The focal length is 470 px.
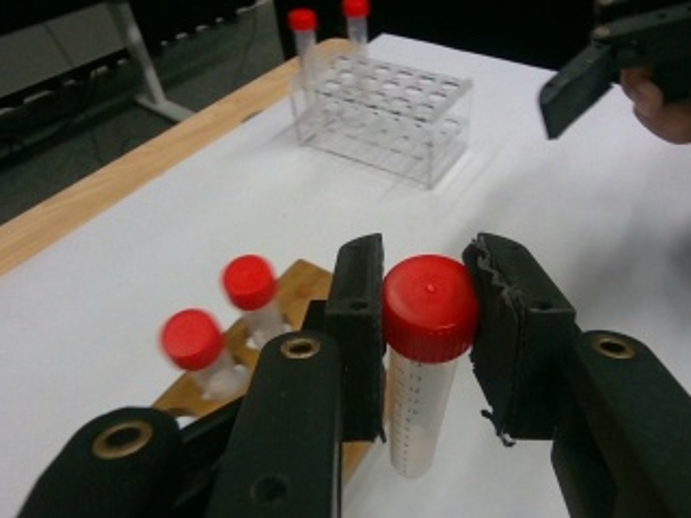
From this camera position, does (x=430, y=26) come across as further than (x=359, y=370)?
Yes

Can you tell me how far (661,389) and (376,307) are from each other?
41mm

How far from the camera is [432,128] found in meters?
0.380

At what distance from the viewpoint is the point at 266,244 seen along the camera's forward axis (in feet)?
1.296

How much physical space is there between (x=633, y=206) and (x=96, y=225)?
18.51 inches

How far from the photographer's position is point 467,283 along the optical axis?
84 millimetres

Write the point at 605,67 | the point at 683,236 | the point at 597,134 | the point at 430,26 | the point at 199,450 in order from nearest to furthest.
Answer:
1. the point at 199,450
2. the point at 605,67
3. the point at 683,236
4. the point at 597,134
5. the point at 430,26

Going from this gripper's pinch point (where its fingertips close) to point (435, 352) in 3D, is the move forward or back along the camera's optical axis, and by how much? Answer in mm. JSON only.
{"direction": "back", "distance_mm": 30}

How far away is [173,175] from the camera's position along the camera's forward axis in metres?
0.475

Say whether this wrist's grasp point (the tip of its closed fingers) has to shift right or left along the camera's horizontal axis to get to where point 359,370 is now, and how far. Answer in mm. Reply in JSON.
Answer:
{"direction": "left", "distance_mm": 17}

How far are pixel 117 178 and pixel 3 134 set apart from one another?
1.664 metres

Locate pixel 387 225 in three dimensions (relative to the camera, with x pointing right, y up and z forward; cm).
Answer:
(3.7, 2.8, 39.7)

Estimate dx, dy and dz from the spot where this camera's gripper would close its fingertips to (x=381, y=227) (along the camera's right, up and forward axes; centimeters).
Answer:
(1.2, 3.4, 28.4)

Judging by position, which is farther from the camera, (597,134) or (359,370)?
(597,134)

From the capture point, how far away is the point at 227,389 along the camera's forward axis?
0.200m

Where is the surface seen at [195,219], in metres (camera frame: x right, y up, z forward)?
(-0.131, 0.035, 0.425)

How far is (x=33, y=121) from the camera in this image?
1.852 metres

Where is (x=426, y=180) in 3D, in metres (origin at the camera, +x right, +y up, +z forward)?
(0.075, 0.073, 0.429)

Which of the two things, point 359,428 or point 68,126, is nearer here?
point 359,428

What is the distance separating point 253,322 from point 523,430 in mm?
144

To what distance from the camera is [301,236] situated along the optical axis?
0.398 m

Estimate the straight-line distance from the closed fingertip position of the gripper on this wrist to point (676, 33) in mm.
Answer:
176

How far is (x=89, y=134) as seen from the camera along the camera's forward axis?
177.1cm

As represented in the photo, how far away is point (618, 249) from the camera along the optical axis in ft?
1.157

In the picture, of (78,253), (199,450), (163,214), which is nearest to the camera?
(199,450)

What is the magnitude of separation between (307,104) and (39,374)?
0.310 meters

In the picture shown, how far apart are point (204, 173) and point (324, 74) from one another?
15.2 centimetres
